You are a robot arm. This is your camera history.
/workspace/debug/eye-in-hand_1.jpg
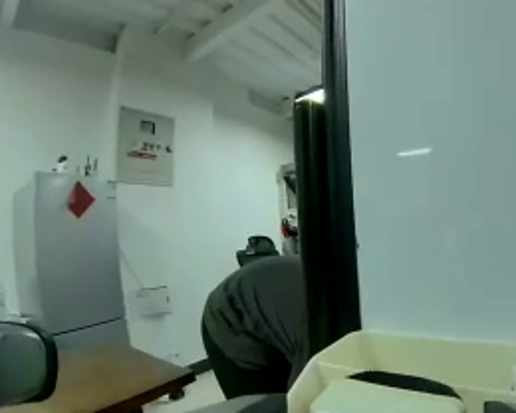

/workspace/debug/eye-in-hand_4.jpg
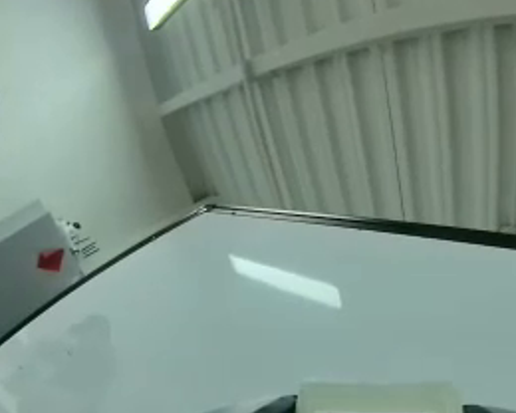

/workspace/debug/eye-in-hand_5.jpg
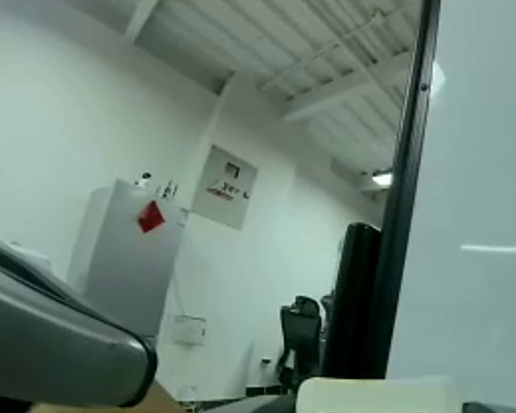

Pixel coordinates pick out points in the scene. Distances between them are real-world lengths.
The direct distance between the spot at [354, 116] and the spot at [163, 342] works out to 2.49 m.
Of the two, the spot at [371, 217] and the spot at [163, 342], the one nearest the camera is the spot at [163, 342].
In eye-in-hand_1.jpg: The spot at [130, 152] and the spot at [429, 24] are 2.51 m apart.
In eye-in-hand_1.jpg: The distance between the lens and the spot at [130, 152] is 2.41 m.
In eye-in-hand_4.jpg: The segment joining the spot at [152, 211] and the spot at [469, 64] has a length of 2.64 m.
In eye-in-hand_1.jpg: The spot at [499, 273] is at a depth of 0.11 m.
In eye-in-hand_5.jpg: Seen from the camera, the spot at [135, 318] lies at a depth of 1.79 m.
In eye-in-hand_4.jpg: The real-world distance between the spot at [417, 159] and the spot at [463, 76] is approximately 0.47 m.
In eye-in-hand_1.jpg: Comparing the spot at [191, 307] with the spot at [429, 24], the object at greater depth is the spot at [191, 307].
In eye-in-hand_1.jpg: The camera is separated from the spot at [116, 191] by 1.96 m.
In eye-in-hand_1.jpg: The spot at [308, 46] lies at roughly 2.70 m from the camera.
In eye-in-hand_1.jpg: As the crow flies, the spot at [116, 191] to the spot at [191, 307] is 1.10 m.
